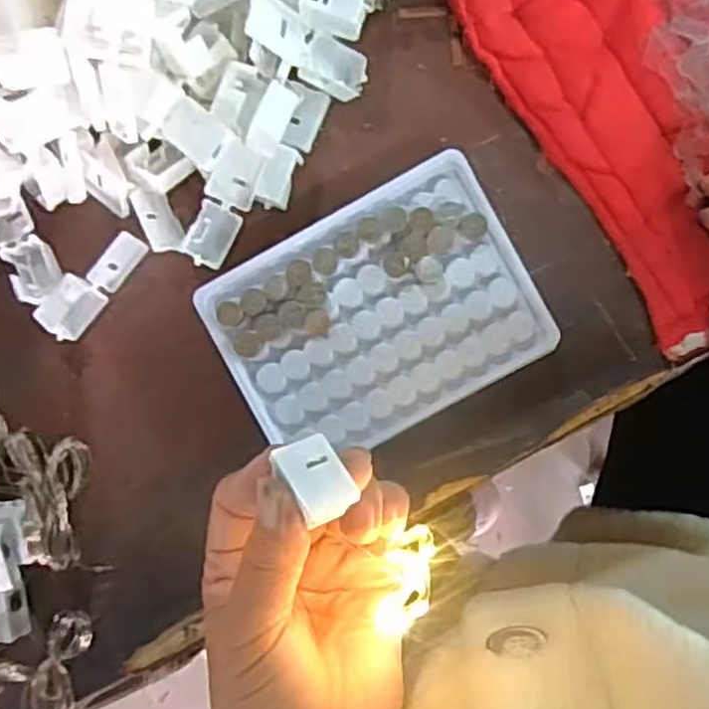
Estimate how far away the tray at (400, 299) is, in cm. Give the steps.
Edges: (241, 391), (513, 244)
Real span ≈ 13.4 cm
Apparent span = √((513 − 241)² + (391 − 244)²) = 309 px
Focal length ≈ 770 px
Depth = focal length × real span ÷ apparent span = 770 × 13.4 ÷ 309 = 33.4 cm
